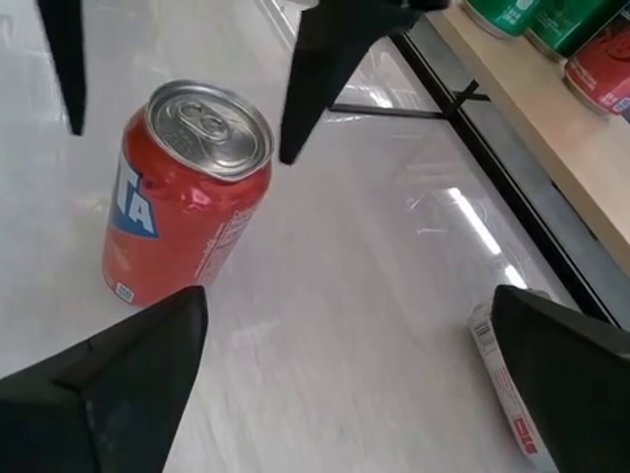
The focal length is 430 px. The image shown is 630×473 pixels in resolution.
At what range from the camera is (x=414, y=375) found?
0.30m

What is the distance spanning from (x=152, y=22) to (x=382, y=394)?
1.242 feet

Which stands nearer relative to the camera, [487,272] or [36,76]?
[36,76]

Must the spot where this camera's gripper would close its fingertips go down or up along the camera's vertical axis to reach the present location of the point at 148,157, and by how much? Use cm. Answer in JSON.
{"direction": "up", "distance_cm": 4.9}

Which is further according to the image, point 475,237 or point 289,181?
point 475,237

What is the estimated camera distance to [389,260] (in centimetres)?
36.0

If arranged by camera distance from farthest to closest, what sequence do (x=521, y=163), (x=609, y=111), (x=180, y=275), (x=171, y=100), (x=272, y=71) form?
1. (x=521, y=163)
2. (x=272, y=71)
3. (x=609, y=111)
4. (x=180, y=275)
5. (x=171, y=100)

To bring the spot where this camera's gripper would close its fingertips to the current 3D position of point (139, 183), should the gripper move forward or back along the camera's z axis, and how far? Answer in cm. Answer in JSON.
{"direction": "forward", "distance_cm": 6.1}

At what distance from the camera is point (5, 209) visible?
0.785ft

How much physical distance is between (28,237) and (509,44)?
0.39 metres

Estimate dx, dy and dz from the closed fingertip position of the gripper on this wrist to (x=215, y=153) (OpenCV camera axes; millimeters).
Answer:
(-50, -52, 61)

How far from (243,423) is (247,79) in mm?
312

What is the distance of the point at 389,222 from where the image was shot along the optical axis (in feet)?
1.27

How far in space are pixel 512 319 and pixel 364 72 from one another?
0.48 meters

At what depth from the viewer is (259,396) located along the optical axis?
246mm

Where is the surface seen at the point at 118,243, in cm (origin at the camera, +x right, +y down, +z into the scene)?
(-9.5, 0.3, 20.6)

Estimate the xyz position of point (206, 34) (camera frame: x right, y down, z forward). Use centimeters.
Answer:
(-10.8, -20.1, 42.1)

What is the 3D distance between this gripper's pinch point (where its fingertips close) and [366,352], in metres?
0.20

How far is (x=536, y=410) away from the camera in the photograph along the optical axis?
9.1 cm

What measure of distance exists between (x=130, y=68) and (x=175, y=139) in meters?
0.23

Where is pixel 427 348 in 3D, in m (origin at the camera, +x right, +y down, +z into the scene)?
(0.086, 0.086, 0.325)

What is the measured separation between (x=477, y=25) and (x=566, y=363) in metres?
0.34

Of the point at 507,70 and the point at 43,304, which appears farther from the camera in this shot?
the point at 507,70

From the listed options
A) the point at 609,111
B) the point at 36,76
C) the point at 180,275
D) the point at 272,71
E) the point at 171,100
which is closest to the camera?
the point at 171,100

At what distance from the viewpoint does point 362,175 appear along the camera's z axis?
409mm

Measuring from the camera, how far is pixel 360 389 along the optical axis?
27.9 cm

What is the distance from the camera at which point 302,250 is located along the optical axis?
323 mm
